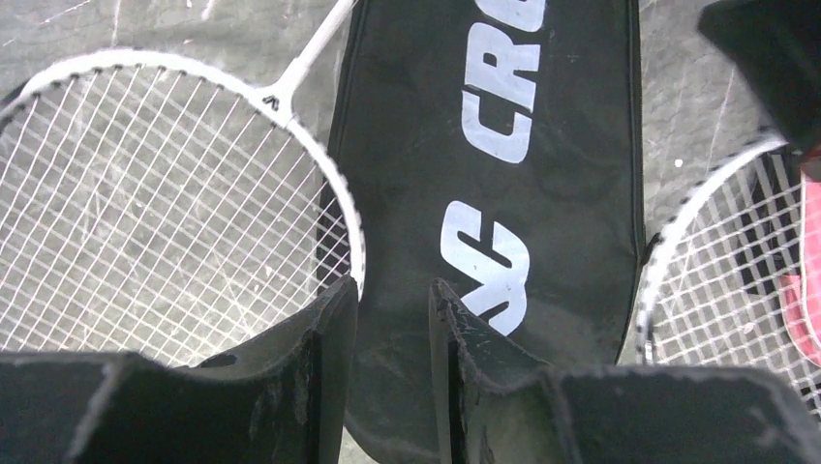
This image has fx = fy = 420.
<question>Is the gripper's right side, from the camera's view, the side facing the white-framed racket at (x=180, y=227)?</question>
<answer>no</answer>
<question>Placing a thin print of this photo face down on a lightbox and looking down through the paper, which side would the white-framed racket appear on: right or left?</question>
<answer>right</answer>
